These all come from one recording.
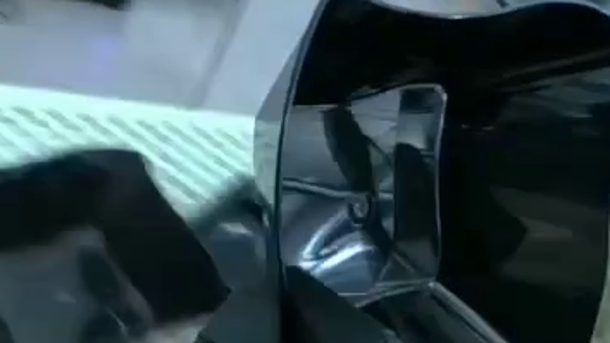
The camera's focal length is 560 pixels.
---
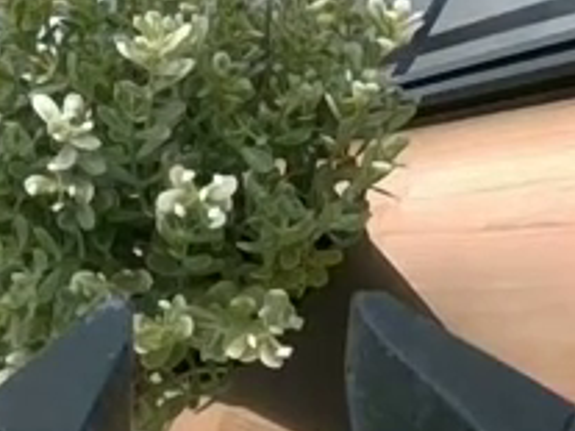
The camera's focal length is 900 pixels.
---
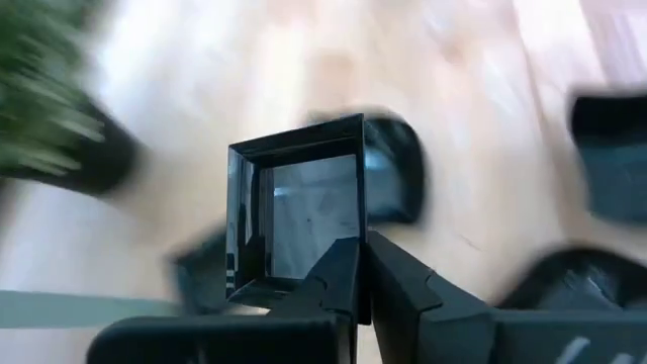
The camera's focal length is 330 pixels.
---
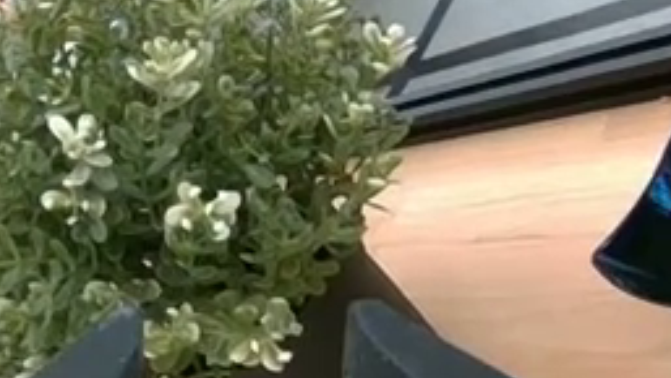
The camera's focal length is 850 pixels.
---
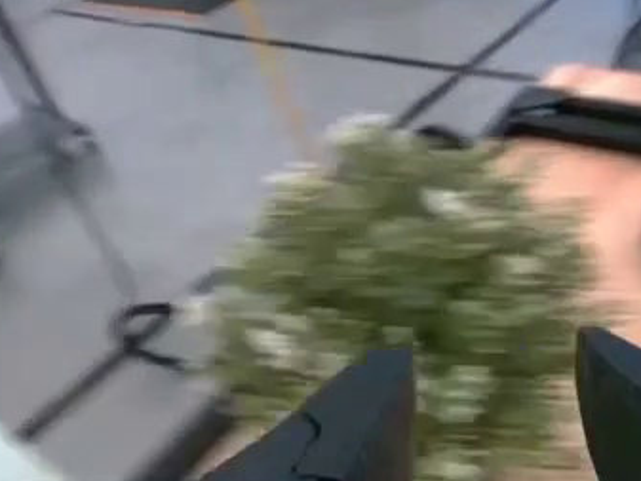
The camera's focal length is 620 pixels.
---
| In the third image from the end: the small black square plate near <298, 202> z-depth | 13.0 centimeters. |
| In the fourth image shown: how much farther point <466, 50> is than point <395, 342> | 222.1 centimeters. |
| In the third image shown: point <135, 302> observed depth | 24.1 centimeters. |
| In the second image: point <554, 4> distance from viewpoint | 211.0 centimeters. |
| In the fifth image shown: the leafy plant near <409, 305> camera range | 22.1 centimeters. |
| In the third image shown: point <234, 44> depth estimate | 33.0 centimeters. |
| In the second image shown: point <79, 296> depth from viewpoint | 25.2 centimeters. |
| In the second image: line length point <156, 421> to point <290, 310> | 7.4 centimeters. |
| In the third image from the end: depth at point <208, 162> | 27.7 centimeters. |
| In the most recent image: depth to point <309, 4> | 383.8 centimeters. |
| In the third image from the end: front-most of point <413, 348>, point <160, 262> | Point <413, 348>. |
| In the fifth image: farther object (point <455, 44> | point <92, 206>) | Point <455, 44>. |
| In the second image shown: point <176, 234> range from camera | 24.1 centimeters. |
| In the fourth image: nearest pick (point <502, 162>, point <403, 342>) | Point <403, 342>. |
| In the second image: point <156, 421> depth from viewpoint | 27.4 centimeters. |
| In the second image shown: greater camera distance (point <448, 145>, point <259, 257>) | Point <448, 145>. |
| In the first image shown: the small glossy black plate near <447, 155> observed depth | 18.0 centimeters. |
